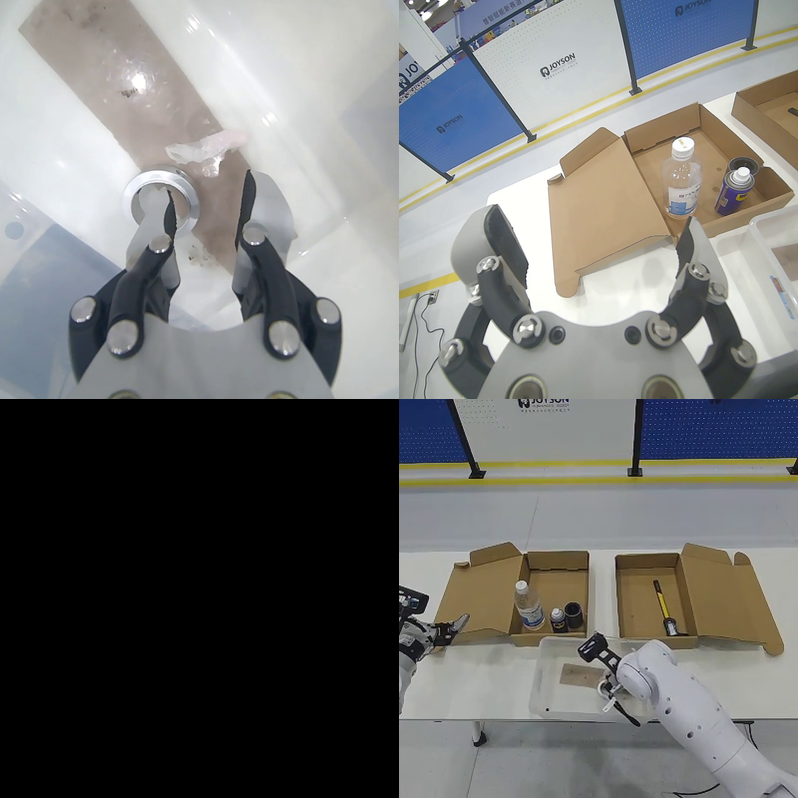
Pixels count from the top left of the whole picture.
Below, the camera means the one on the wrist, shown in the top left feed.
Query: What's the camera depth reading for pixel 346,209?
Result: 14.9 cm
Query: What's the camera depth reading for pixel 312,52?
Result: 11.3 cm
Query: What's the camera depth reading for pixel 169,175?
Result: 13.6 cm
Query: What's the camera depth reading for pixel 9,161?
Result: 14.3 cm
Query: What's the camera depth reading for pixel 324,123?
Result: 12.7 cm
Query: What's the camera depth reading for pixel 311,119?
Result: 12.6 cm
Query: Quick check: how far is pixel 346,209 from pixel 324,123?
Result: 6.6 cm
Query: Give the 3D distance separating pixel 169,175 and pixel 9,161.
Result: 11.2 cm
